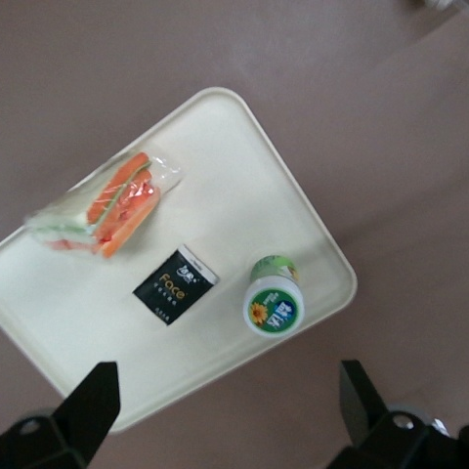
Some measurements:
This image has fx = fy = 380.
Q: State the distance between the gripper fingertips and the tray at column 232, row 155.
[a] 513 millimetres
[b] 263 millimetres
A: b
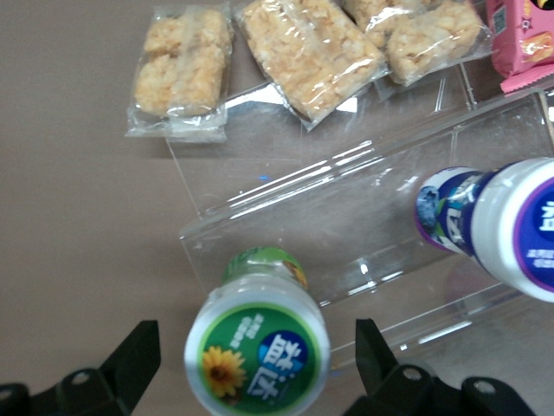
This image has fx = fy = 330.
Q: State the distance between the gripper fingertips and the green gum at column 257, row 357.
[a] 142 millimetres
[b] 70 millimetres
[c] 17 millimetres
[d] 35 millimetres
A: d
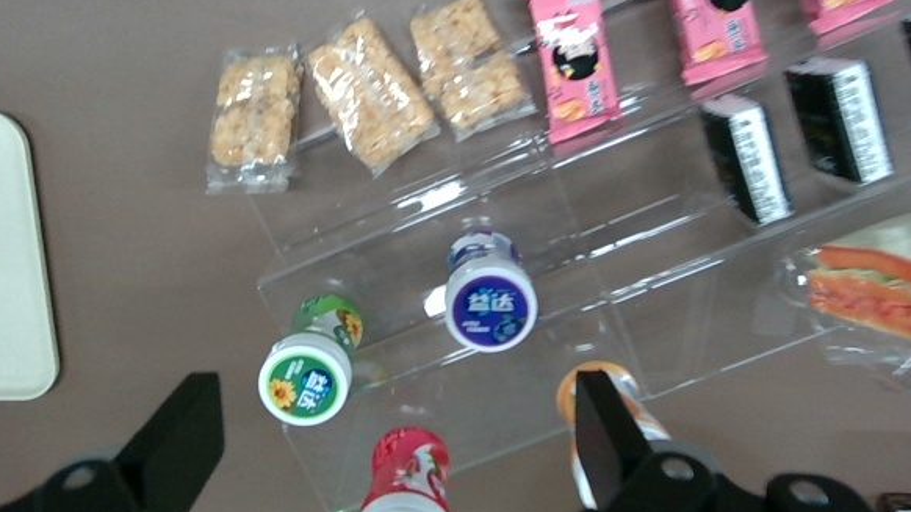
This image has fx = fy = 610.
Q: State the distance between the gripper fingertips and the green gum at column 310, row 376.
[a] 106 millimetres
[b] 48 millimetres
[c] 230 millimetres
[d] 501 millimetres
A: c
